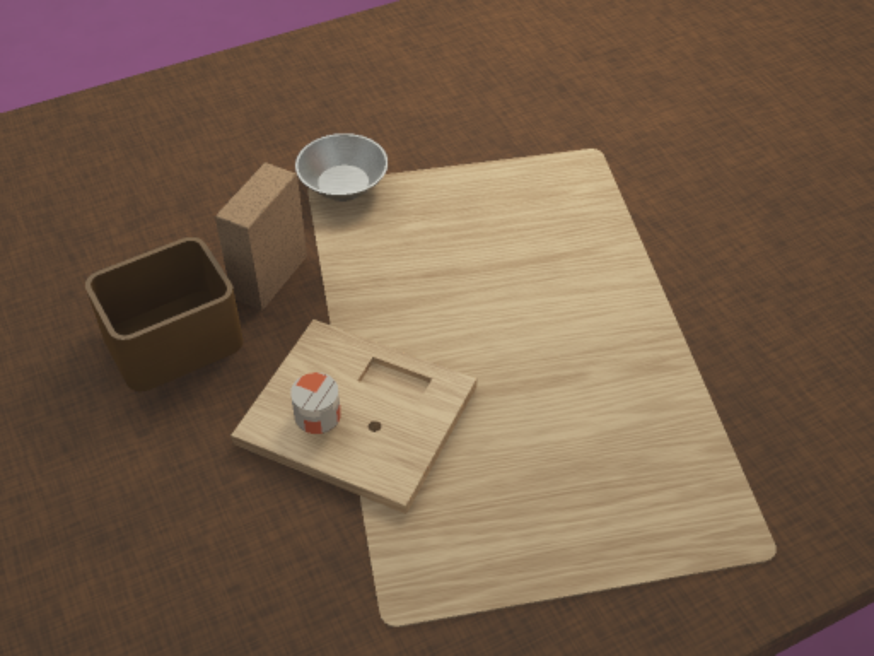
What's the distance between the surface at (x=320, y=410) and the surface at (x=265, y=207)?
167mm

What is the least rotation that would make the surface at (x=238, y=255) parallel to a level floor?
90°

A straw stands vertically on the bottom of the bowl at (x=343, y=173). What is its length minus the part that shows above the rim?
21mm

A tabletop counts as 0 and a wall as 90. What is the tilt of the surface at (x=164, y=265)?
90°

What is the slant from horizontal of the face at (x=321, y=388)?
0°

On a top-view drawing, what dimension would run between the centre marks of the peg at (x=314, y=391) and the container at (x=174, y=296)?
147mm

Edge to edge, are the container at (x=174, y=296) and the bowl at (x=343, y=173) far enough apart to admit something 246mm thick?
no

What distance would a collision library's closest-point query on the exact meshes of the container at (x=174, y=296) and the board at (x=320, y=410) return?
43mm

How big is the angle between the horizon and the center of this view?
49°

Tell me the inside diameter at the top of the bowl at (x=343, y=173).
76mm

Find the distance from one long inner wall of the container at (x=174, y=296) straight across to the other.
68mm

